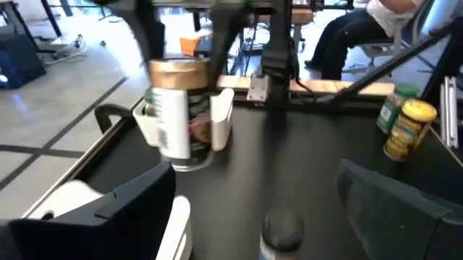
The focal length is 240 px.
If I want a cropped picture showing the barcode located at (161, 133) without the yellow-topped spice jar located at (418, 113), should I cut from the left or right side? right
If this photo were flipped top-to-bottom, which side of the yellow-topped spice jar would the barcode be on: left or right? left
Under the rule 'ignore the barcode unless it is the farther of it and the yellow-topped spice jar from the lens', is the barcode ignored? yes
